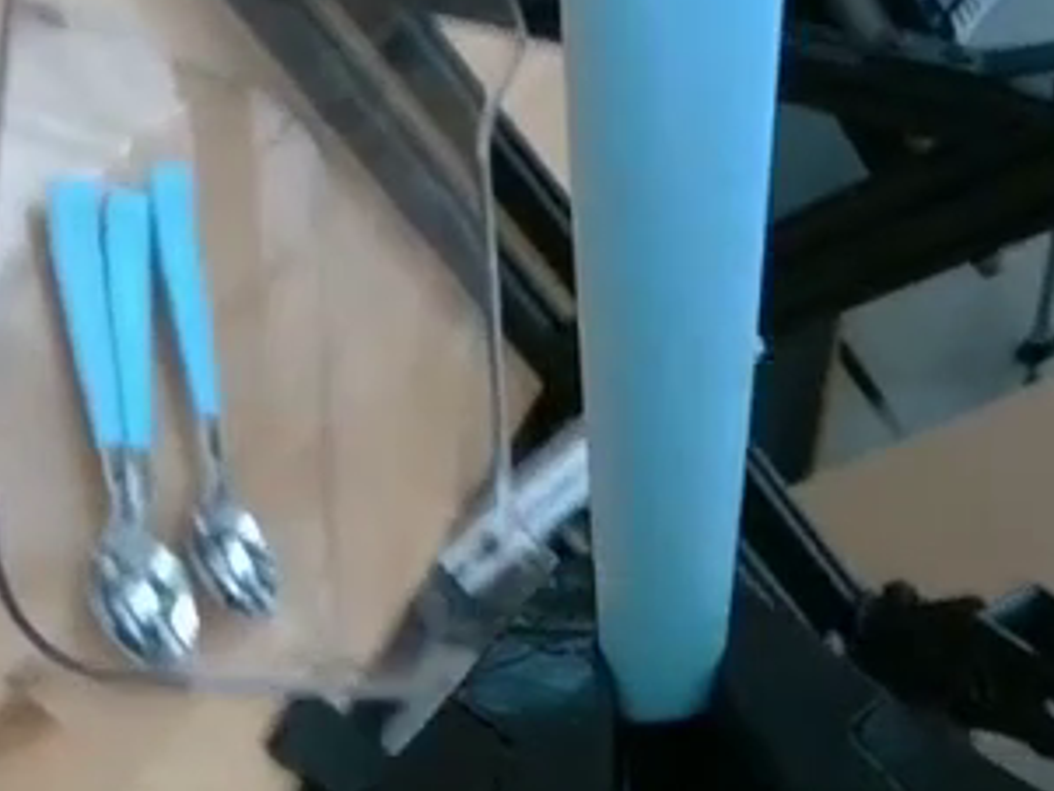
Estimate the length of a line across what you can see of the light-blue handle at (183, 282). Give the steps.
Actual span ≈ 9.1 cm
Opposite edges: (168, 162), (202, 419)
Apparent span = √((202 − 168)² + (419 − 162)²) = 259 px
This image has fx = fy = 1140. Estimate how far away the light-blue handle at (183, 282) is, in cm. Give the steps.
Distance from the camera = focal length × actual span ÷ apparent span = 1140 × 9.1 ÷ 259 = 40.1 cm
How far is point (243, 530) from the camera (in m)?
0.38
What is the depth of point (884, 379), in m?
2.69
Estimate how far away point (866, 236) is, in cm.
41.0
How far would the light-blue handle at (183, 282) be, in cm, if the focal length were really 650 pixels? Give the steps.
Distance from the camera = focal length × actual span ÷ apparent span = 650 × 9.1 ÷ 259 = 22.8 cm
